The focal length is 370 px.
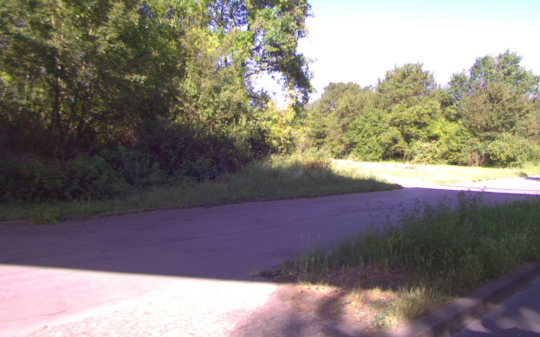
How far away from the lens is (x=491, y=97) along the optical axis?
1292 inches

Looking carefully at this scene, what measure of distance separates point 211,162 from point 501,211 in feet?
28.5

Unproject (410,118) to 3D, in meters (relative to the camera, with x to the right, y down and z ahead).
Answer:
(14.32, -4.94, 37.16)

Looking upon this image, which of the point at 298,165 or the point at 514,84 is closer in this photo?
the point at 298,165

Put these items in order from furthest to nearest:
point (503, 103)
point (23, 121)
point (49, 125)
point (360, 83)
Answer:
1. point (360, 83)
2. point (503, 103)
3. point (23, 121)
4. point (49, 125)

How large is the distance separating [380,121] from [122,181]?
38465mm

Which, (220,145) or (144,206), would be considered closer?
(144,206)

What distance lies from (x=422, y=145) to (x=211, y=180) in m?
31.7

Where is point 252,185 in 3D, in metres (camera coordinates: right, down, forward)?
(-0.45, 0.45, 10.24)

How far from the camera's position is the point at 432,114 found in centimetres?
3889

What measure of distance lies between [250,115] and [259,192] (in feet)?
16.8

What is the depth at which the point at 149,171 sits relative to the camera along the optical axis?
1135 centimetres

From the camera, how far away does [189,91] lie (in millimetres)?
12284

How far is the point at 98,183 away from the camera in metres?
8.24

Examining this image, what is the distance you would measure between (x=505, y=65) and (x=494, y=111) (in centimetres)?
1487

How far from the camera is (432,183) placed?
15.2 metres

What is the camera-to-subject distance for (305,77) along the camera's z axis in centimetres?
1704

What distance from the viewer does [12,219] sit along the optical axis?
6.43 meters

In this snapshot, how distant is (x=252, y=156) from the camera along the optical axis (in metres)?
13.7

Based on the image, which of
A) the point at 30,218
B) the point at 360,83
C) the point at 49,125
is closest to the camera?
the point at 30,218

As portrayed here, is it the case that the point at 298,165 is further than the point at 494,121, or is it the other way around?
the point at 494,121

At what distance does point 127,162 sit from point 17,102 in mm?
3938

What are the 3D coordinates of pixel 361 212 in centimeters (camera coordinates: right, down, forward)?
(212, 97, 858)
